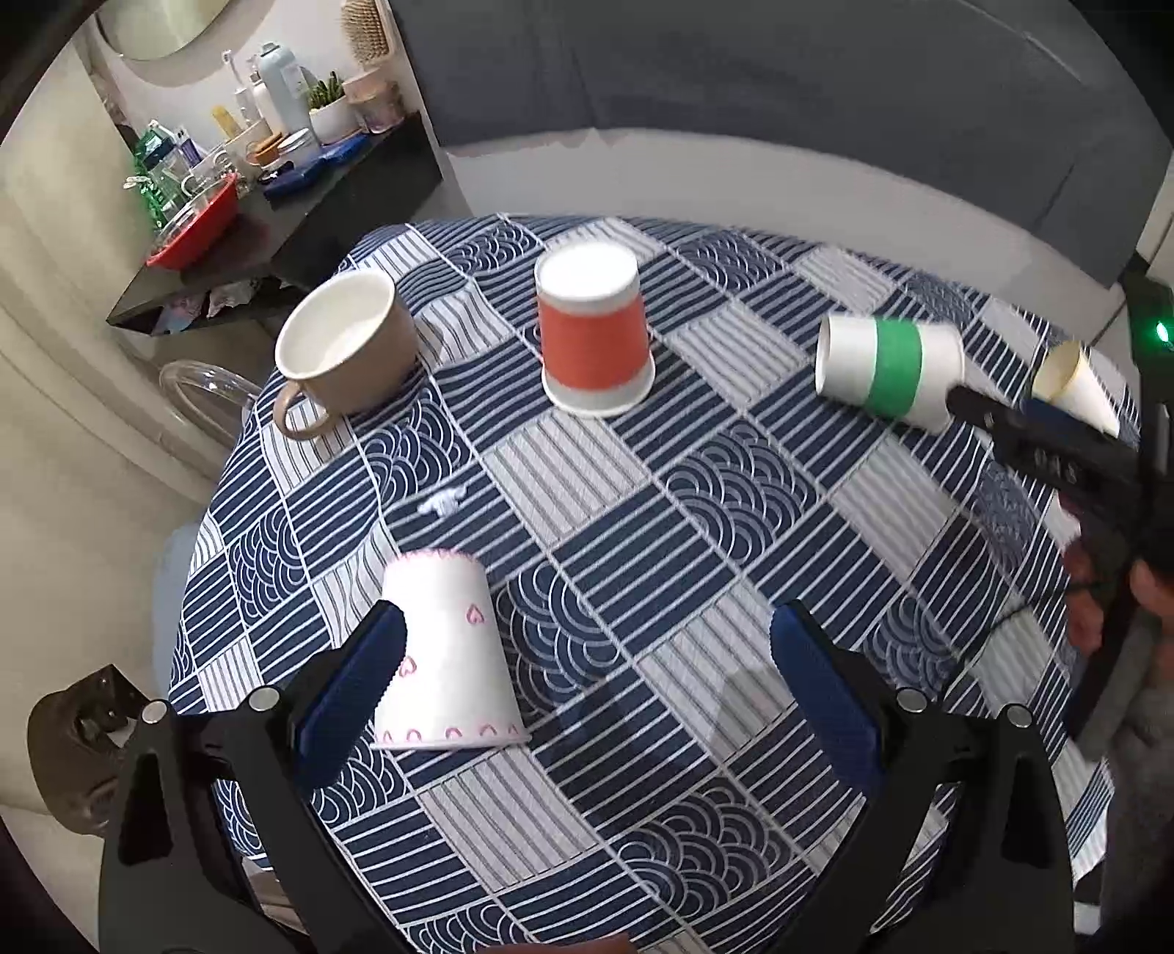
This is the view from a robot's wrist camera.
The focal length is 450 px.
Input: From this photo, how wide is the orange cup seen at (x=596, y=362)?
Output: Something like 5.8 cm.
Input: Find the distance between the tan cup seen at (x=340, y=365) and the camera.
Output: Looks like 24.0 cm.
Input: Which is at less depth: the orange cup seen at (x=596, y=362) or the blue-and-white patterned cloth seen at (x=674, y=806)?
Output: The blue-and-white patterned cloth, by the look of it.
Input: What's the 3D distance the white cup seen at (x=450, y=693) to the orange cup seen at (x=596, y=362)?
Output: Roughly 18.1 cm in a straight line.
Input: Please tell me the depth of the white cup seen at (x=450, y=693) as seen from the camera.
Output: Looks like 16.1 cm.
